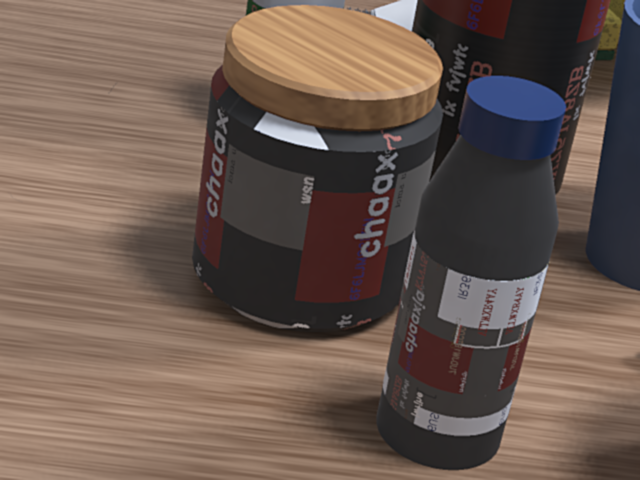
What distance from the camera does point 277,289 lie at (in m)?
0.50

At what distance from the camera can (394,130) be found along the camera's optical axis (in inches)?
18.94

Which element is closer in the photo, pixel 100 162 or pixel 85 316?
pixel 85 316

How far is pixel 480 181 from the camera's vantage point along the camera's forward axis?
41.3 centimetres

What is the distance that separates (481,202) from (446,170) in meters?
0.02

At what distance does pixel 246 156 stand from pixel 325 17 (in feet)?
0.23

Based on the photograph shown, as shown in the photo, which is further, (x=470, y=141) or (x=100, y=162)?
(x=100, y=162)

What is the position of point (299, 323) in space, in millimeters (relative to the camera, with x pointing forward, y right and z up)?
(508, -8, -31)

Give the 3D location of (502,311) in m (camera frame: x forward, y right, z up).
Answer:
(0.429, 0.056, -0.022)

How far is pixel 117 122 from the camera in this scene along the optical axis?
0.64 meters

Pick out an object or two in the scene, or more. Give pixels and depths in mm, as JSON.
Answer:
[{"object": "bottle", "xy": [474, 279], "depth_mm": 422}]

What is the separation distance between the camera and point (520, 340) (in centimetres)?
44.2

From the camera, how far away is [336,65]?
0.48 metres

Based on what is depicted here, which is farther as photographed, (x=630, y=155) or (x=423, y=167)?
(x=630, y=155)

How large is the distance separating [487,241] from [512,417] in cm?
9.9

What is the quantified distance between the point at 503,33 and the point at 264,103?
13.7 centimetres

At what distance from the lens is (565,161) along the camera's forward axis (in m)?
0.62

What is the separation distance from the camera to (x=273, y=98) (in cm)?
47.2
